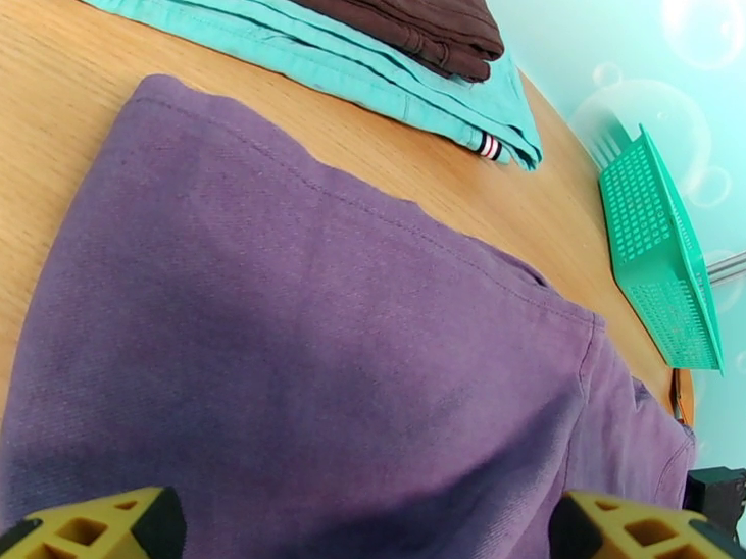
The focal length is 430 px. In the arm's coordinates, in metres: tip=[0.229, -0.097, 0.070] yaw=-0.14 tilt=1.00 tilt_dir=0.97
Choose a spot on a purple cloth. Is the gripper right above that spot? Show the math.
Purple cloth: at (325, 337)
Going straight down, the gripper lands at: (278, 505)
Offset right in the image ≈ 0.016 m
Offset up in the image ≈ 0.065 m
Image right, in the arm's axes = (cos(yaw), sin(yaw)) = (cos(-0.14), sin(-0.14)) = (0.990, -0.140)
Image up, in the arm's axes = (-sin(yaw), cos(yaw)) = (0.140, 0.990)
Move = offset right × image right + offset up × image up = 0.016 × (0.990, -0.140) + 0.065 × (0.140, 0.990) = (0.025, 0.062) m
Goal = tip + move = (0.229, -0.097) + (0.025, 0.062) = (0.254, -0.035) m
Length of the move = √(0.025² + 0.062²) = 0.067 m
Lined up (within 0.02 m)? 0.067 ≥ 0.02, so no
